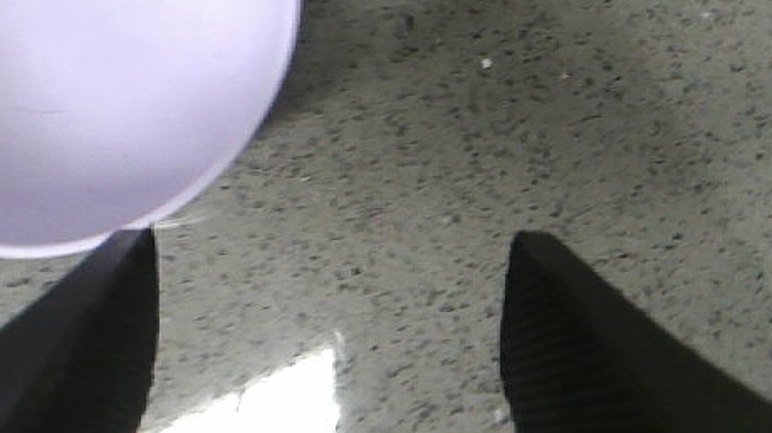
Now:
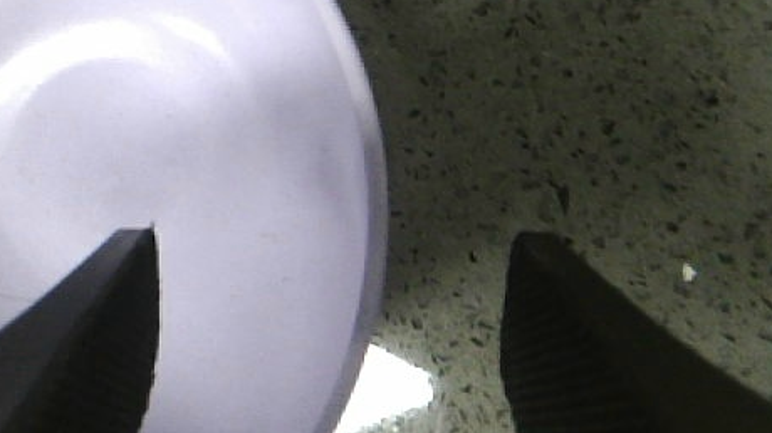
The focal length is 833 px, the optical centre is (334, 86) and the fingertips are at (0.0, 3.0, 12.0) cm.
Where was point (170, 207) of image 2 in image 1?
[148, 27]
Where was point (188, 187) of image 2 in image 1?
[163, 14]
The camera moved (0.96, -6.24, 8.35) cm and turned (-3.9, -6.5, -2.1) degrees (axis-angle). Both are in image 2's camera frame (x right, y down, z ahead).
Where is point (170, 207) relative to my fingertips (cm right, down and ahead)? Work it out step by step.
In image 1: (148, 27)
Lens distortion: small
Without the rotation = (148, 27) rotated by (3.9, 6.5, 2.1) degrees = (247, -34)
Disparity in y = -34 - 207 = -241 px
Pixels from centre = -34 - 86 = -120 px
Depth = (focal length * move down - pixels from centre * move ahead) / disparity = (833 * (-6.24) - (-120) * 8.35) / (-241) = (-5197.92 - (-1002)) / (-241) = -4195.92 / (-241) = 17.4 cm
Right of the camera = (x - centre x) * depth / focal length = (170 - 334) * 17.4 / 833 = -3.4 cm
Down from the camera = (y - centre y) * depth / focal length = (207 - 86) * 17.4 / 833 = 2.5 cm
From the fingertips = (right, down, depth) - fingertips = (-3.4, 2.5, 17.4) - (0.0, 3.0, 12.0) = (-3.4, -0.5, 5.4) cm
Is that point where the fingertips would close? no
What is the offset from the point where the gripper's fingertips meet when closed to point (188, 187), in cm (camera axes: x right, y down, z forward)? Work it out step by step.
In image 1: (163, 14)
Lens distortion: small
Without the rotation = (163, 14) rotated by (3.9, 6.5, 2.1) degrees = (262, -46)
Disparity in y = -46 - 187 = -233 px
Pixels from centre = -46 - 86 = -132 px
Depth = (focal length * move down - pixels from centre * move ahead) / disparity = (833 * (-6.24) - (-132) * 8.35) / (-233) = (-5197.92 - (-1102.2)) / (-233) = -4095.72 / (-233) = 17.6 cm
Right of the camera = (x - centre x) * depth / focal length = (188 - 334) * 17.6 / 833 = -3.1 cm
Down from the camera = (y - centre y) * depth / focal length = (187 - 86) * 17.6 / 833 = 2.1 cm
From the fingertips = (right, down, depth) - fingertips = (-3.1, 2.1, 17.6) - (0.0, 3.0, 12.0) = (-3.1, -0.9, 5.6) cm
Is that point where the fingertips would close? no
